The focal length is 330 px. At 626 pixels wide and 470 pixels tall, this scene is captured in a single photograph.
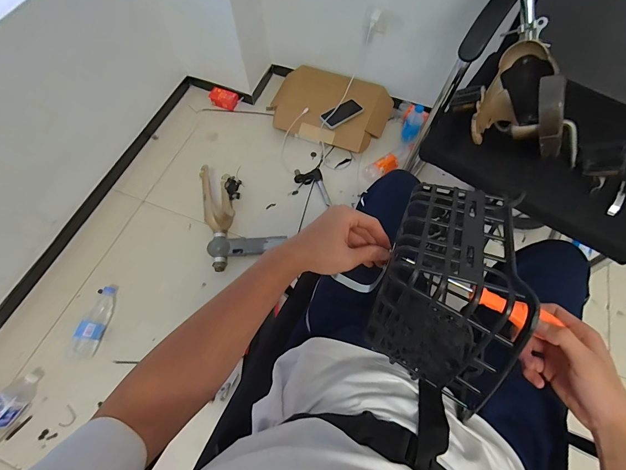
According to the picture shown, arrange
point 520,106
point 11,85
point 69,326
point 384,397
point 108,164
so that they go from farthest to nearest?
point 108,164 > point 69,326 > point 11,85 > point 520,106 > point 384,397

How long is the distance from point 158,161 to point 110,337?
642 mm

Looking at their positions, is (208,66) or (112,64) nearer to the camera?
(112,64)

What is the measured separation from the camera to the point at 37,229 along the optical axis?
3.468ft

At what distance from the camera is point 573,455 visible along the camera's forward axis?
0.41 meters

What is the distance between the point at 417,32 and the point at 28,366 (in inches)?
64.64

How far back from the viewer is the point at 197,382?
0.32 metres

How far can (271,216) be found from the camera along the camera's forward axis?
119.1 centimetres

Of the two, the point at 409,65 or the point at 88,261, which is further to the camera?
the point at 409,65

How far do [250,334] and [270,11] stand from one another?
1.26 meters

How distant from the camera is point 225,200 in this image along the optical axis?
3.756ft

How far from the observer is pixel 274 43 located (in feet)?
4.27

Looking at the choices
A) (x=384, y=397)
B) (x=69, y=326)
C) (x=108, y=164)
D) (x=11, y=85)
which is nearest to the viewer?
(x=384, y=397)

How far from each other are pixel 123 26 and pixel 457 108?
109.3 centimetres

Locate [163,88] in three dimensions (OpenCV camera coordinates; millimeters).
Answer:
(-601, -591, 1313)

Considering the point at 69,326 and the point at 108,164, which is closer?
the point at 69,326

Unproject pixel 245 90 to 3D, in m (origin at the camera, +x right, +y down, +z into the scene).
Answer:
(-0.277, -0.594, 1.335)

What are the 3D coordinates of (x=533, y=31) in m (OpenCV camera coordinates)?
(0.430, -0.397, 0.627)

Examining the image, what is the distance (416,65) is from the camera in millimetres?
1236

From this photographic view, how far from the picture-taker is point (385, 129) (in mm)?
1312

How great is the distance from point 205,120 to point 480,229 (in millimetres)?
1259

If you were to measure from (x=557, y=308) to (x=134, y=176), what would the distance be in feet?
4.33

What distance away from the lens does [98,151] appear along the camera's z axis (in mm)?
1148
